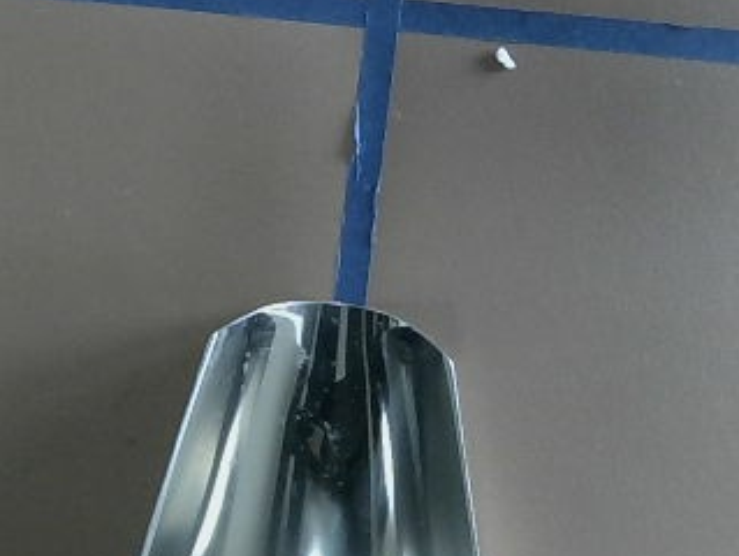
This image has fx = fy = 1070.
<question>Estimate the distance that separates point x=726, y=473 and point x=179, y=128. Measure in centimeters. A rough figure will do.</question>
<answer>19 centimeters</answer>
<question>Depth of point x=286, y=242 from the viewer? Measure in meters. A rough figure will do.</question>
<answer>0.32 meters</answer>
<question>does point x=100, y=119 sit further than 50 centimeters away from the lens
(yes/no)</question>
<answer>No</answer>
